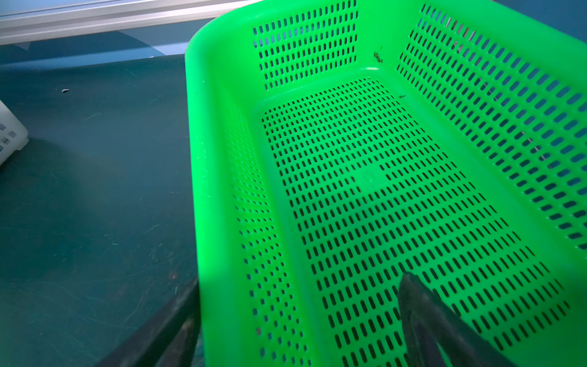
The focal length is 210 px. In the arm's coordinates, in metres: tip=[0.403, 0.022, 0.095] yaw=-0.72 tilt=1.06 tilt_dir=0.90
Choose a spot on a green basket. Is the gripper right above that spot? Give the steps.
Green basket: at (388, 126)
Going straight down, the gripper lands at: (301, 298)
Gap right in the picture ≈ 0.104 m
Gap up in the picture ≈ 0.158 m
Picture right, in the arm's axes = (cos(yaw), sin(yaw)) = (cos(-0.72), sin(-0.72)) = (0.752, -0.659)
Picture up, in the arm's axes = (-sin(yaw), cos(yaw)) = (0.659, 0.752)
Move = gap right × picture right + gap up × picture up = 0.104 × (0.752, -0.659) + 0.158 × (0.659, 0.752) = (0.182, 0.050) m
New position = tip + move = (0.403, 0.022) + (0.182, 0.050) = (0.585, 0.072) m
Distance to move = √(0.182² + 0.050²) = 0.189 m
Lined up (within 0.02 m)? 0.189 ≥ 0.02, so no
